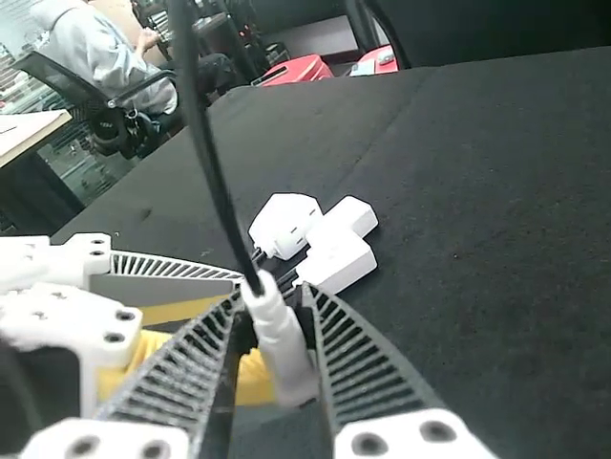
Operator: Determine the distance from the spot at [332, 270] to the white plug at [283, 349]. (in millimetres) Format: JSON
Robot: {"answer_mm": 167}
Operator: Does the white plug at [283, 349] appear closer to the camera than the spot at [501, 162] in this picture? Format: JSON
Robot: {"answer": true}
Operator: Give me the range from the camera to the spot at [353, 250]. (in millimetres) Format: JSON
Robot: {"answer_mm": 281}
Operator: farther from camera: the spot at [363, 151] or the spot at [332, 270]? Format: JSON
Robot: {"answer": "spot at [363, 151]"}
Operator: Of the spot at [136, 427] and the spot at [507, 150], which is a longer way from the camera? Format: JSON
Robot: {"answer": "spot at [507, 150]"}
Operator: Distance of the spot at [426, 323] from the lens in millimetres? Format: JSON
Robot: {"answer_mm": 235}
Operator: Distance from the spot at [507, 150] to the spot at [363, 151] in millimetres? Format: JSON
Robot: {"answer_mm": 118}
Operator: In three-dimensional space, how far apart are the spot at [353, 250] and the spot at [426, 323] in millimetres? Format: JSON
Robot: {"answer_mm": 68}
